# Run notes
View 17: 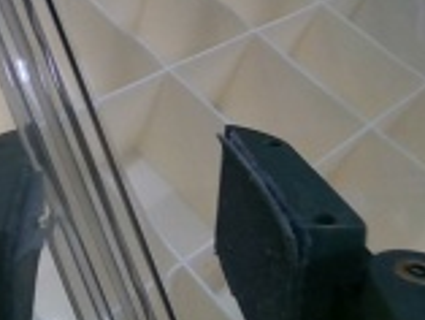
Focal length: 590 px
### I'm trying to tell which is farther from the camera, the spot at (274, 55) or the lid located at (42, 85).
spot at (274, 55)

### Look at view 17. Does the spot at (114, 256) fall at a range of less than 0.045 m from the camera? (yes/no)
no

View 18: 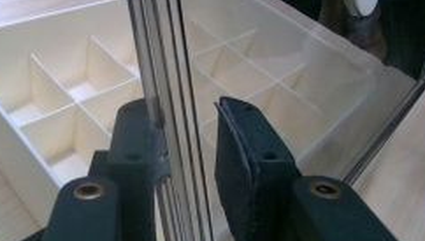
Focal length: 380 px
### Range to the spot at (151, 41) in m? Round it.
0.08

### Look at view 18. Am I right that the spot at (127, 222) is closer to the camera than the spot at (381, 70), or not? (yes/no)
yes

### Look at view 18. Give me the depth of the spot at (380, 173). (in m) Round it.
0.39

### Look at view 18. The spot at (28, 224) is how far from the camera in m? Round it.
0.23

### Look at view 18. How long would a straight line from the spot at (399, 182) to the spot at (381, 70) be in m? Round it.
0.16

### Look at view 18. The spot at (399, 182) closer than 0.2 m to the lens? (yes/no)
no

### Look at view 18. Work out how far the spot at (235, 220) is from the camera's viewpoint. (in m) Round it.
0.09

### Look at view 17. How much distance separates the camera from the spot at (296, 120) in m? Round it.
0.27

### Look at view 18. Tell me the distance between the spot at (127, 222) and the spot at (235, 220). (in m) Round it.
0.03

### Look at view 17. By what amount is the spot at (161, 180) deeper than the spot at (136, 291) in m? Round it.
0.17

